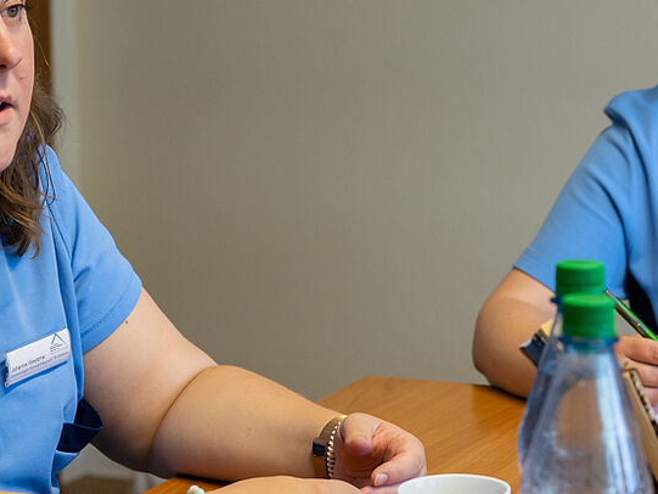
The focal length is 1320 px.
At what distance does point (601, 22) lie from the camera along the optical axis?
115 inches

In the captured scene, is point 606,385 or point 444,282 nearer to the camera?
point 606,385

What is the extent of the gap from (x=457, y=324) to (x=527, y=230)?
0.28 metres

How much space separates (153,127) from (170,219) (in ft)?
0.79

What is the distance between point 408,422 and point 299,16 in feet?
6.12

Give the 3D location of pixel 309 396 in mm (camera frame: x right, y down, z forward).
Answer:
(-47, 367, 3270)

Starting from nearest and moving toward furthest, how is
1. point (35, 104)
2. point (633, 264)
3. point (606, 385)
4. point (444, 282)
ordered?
point (606, 385) → point (35, 104) → point (633, 264) → point (444, 282)

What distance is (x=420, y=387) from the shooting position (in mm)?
1676

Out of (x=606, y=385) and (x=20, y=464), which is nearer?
(x=606, y=385)

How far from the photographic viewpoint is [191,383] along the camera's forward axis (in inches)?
57.8

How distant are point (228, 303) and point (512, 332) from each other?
175 centimetres

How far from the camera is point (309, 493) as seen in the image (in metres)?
1.09

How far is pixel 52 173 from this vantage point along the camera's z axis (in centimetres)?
151

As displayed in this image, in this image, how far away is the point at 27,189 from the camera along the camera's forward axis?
1.42 m

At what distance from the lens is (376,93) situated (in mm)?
3153

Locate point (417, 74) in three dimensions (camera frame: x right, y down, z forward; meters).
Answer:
(0.21, -0.41, 3.11)

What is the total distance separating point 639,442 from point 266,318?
101 inches

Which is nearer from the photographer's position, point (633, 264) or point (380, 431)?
point (380, 431)

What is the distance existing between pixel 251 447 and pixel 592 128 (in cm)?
182

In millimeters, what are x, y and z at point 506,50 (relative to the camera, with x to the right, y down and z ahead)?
(408, -452, 3016)

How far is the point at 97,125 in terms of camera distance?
11.3 feet

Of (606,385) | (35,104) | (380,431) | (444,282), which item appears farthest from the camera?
(444,282)

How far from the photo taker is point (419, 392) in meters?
1.65
